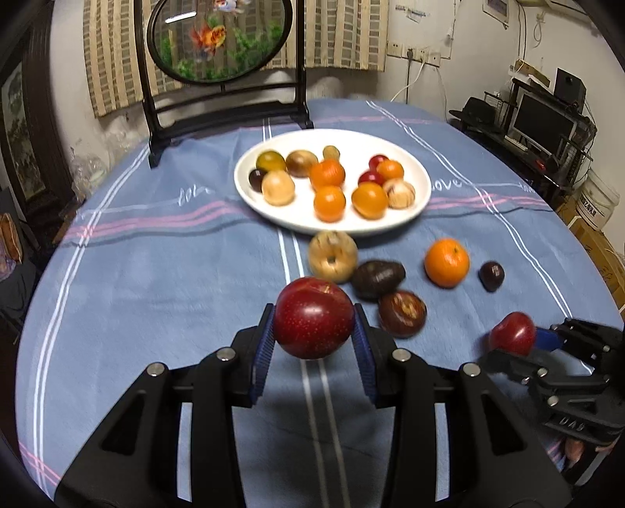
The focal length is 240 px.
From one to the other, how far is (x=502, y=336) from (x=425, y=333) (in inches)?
2.66

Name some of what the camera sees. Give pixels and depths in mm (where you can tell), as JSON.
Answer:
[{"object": "red plum", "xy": [313, 317], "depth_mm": 95}, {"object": "dark stand", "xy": [219, 39]}, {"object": "white oval plate", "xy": [414, 211], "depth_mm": 232}, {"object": "monitor", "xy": [543, 121]}]

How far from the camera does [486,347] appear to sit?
0.517ft

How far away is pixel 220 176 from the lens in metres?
0.337

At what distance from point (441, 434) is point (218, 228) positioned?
0.290 meters

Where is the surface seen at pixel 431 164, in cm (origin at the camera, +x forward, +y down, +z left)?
(36.6, -14.6, -20.8)

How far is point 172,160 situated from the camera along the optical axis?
39.2cm

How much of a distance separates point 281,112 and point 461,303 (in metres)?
0.503

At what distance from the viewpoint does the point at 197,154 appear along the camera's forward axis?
0.394 meters

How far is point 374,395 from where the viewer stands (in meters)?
0.064

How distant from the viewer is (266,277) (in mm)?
217

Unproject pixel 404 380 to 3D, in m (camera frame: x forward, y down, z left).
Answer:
(0.061, 0.041, -0.028)

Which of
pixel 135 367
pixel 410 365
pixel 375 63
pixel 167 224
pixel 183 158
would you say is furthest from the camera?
pixel 375 63

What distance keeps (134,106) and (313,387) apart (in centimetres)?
137.7

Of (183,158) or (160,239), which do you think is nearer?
(160,239)

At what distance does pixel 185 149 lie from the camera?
42.5 centimetres

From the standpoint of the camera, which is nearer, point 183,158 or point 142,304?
point 142,304

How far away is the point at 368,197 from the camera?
24.6cm
